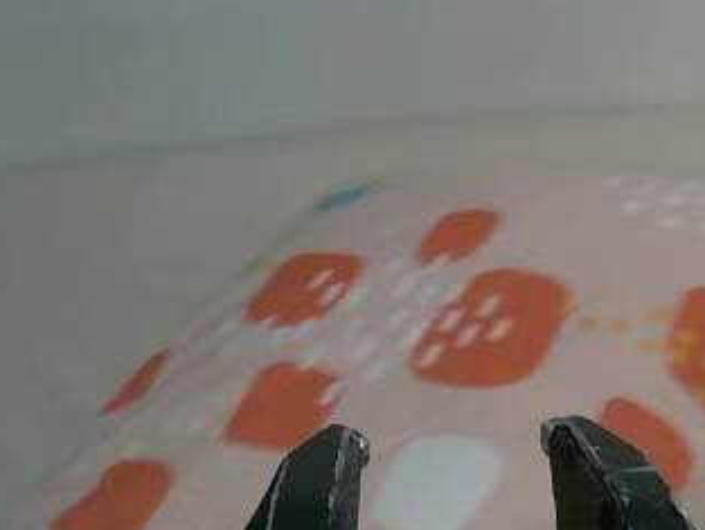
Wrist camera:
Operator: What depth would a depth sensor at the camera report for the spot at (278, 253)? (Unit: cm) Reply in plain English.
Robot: Judging by eye, the spot at (278, 253) is 59.1 centimeters from the camera.
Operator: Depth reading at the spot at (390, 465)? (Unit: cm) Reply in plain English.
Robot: The estimated depth of the spot at (390, 465) from the camera is 41.4 centimeters.
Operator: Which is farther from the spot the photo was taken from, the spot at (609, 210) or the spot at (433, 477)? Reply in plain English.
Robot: Of the two, the spot at (609, 210) and the spot at (433, 477), the farther is the spot at (609, 210).
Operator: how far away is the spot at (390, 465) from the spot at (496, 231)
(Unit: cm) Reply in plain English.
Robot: The segment joining the spot at (496, 231) and the spot at (390, 465) has a length of 17.7 centimeters.
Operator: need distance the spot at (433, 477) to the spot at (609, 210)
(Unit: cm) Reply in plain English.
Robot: The spot at (433, 477) and the spot at (609, 210) are 21.7 centimeters apart.
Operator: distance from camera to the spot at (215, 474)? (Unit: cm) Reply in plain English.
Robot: The estimated depth of the spot at (215, 474) from the camera is 44.0 centimeters.
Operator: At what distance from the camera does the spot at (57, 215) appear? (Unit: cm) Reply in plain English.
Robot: In camera coordinates, the spot at (57, 215) has a depth of 92.0 centimeters.
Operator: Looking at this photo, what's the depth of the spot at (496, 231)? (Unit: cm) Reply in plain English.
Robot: From where the picture was taken, the spot at (496, 231) is about 53.7 centimeters away.
